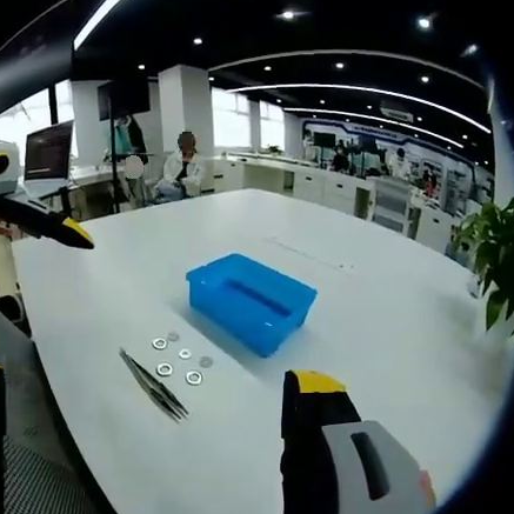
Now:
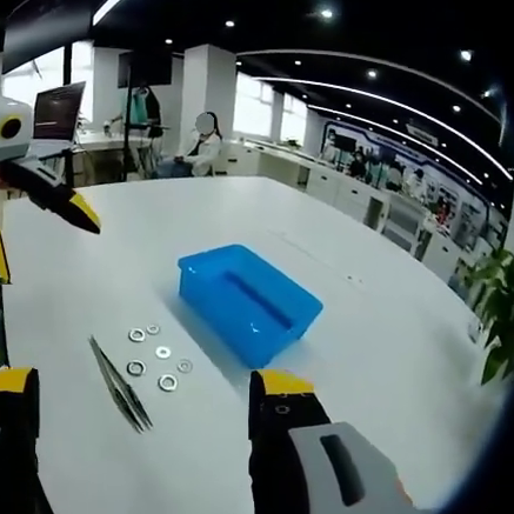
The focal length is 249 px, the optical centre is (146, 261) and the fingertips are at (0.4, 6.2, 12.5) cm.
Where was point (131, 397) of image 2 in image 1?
[165, 393]
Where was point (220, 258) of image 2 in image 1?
[221, 267]
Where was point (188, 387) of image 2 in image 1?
[212, 379]
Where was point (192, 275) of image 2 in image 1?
[199, 286]
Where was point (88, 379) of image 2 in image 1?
[124, 383]
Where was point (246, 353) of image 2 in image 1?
[257, 345]
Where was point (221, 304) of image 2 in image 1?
[229, 304]
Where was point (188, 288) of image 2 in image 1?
[197, 298]
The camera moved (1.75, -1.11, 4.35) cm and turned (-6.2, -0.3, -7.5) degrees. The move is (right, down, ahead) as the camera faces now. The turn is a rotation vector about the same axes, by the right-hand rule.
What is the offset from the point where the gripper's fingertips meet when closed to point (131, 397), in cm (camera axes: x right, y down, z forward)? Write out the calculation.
Same point in image 1: (165, 393)
Lens distortion: large, but it mostly cancels out here
Without the rotation = (165, 393) rotated by (6.2, 0.3, 7.5) degrees = (151, 362)
Disparity in y = 362 − 397 = -35 px
Pixels from centre = 362 − 261 = 101 px
Depth = (focal length × move down − pixels from centre × move ahead) ÷ disparity = (249 × (-1.11) − 101 × 4.35) ÷ (-35) = (-276.39 − 439.35) ÷ (-35) = -715.74 ÷ (-35) = 20.4 cm
Right of the camera ≈ -1.3 cm
Down from the camera ≈ 12.4 cm
From the fingertips = (right, down, depth) − fingertips = (-1.3, 12.4, 20.4) − (0.4, 6.2, 12.5) = (-1.7, 6.2, 7.9) cm
Is that point where the fingertips would close? no
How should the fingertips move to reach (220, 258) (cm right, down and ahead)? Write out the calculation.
Same point in image 1: (221, 267)
Lens distortion: small
Without the rotation = (221, 267) rotated by (6.2, 0.3, 7.5) degrees = (223, 250)
Disparity in y = 250 − 258 = -8 px, too small to triangulate
Depth by eye ≈ 35.5 cm
Right of the camera ≈ 10.9 cm
Down from the camera ≈ -0.6 cm
From the fingertips = (right, down, depth) − fingertips = (10.9, -0.6, 35.5) − (0.4, 6.2, 12.5) = (10.5, -6.8, 23.0) cm
Is that point where the fingertips would close? no
